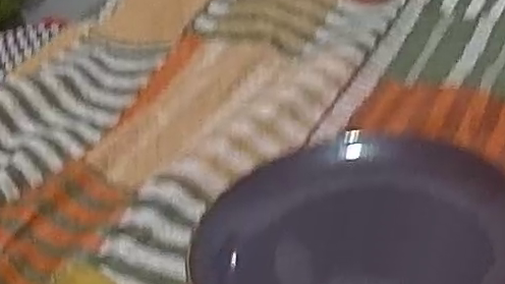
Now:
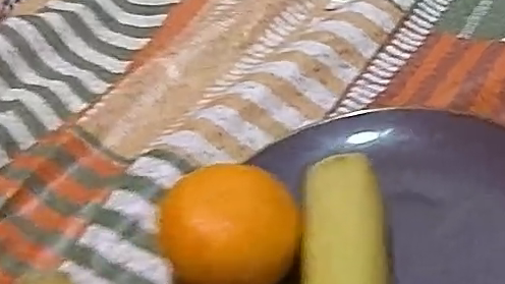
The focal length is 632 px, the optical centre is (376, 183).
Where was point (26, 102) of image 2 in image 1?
[31, 147]
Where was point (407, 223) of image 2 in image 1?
[378, 216]
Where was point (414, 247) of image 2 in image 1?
[386, 233]
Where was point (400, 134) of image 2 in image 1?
[365, 154]
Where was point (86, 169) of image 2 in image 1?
[93, 197]
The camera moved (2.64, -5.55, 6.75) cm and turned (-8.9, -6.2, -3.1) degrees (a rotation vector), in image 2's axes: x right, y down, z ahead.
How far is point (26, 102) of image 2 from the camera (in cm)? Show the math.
Same point in image 1: (31, 147)
Lens distortion: too large to triangulate
Depth by eye ~ 39.1 cm
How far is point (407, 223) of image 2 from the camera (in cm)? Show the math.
Same point in image 1: (378, 216)
Lens distortion: small
Corrected for the turn = (378, 216) rotated by (8.9, 6.2, 3.1) degrees = (448, 119)
Parallax in y = 119 - 223 = -104 px
Pixels from centre = 119 - 183 = -64 px
Depth = (focal length * move down - pixels from centre * move ahead) / parallax = (632 * (-5.55) - (-64) * 6.75) / (-104) = (-3507.6 - (-432)) / (-104) = -3075.6 / (-104) = 29.6 cm
